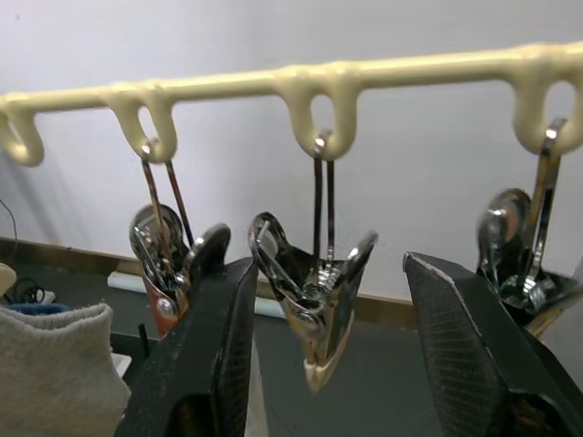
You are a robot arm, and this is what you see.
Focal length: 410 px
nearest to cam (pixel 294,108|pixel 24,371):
pixel 294,108
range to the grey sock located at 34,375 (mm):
173
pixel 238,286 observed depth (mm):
84
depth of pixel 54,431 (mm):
195
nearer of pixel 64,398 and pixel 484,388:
pixel 484,388
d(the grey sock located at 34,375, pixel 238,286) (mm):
146
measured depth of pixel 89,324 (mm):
188
